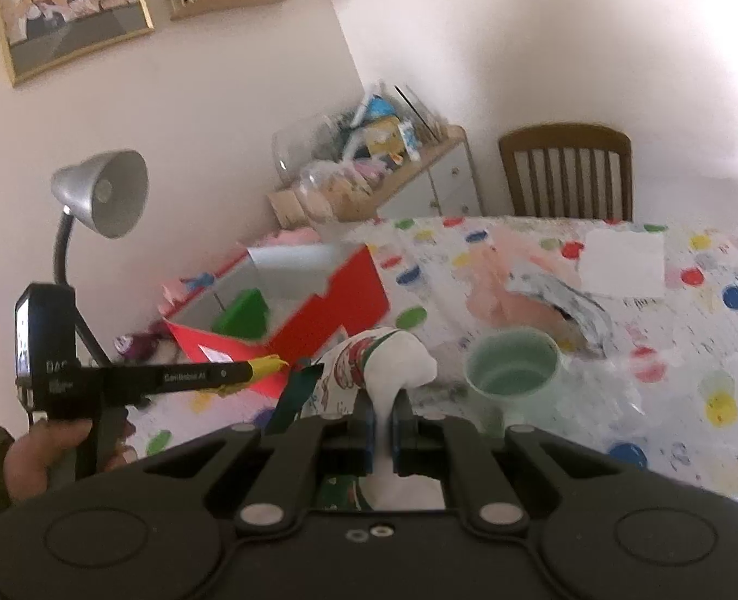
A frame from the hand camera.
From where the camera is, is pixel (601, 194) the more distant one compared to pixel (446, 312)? Yes
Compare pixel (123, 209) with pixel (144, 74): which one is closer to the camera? Pixel (123, 209)
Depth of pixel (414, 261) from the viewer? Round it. 68 centimetres
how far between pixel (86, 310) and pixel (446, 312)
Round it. 75 centimetres
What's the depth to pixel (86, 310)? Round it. 73 centimetres
